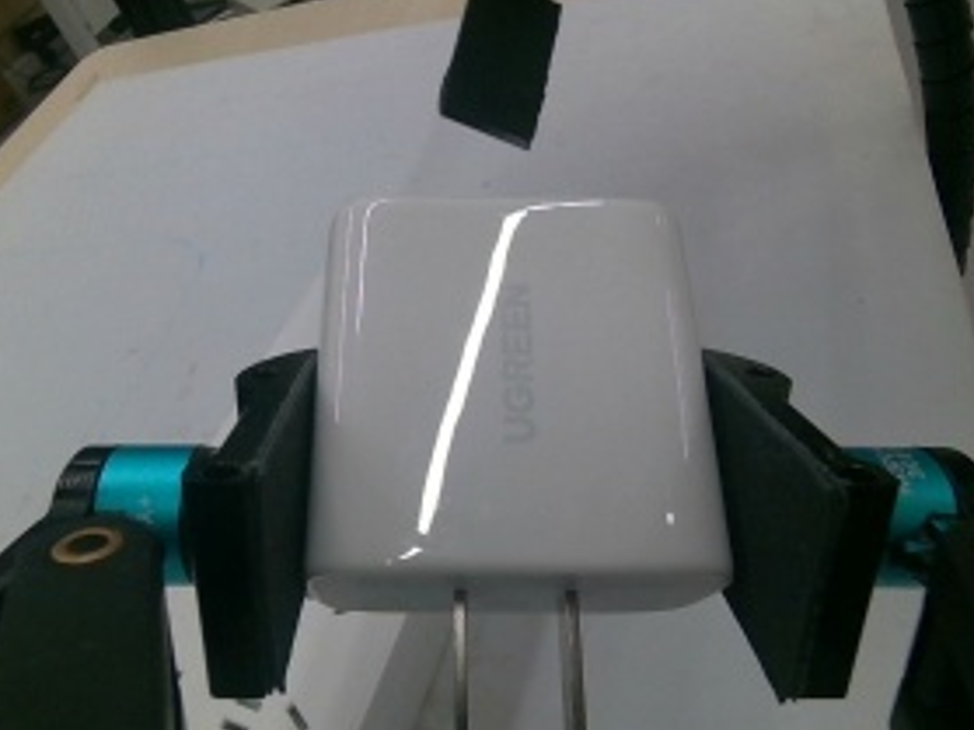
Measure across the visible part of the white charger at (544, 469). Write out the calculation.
True span ≈ 4.6 cm
Endpoints: (315, 469), (713, 469)
Span in the image = 713 − 315 = 398 px
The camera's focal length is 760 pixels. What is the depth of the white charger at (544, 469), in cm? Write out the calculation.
Distance = focal length × true span ÷ span in the image = 760 × 4.6 ÷ 398 = 8.8 cm
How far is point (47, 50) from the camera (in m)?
3.385
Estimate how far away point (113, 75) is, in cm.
59.6
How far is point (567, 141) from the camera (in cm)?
35.6
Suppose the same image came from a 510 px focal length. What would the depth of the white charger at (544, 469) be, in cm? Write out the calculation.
Distance = focal length × true span ÷ span in the image = 510 × 4.6 ÷ 398 = 5.9 cm
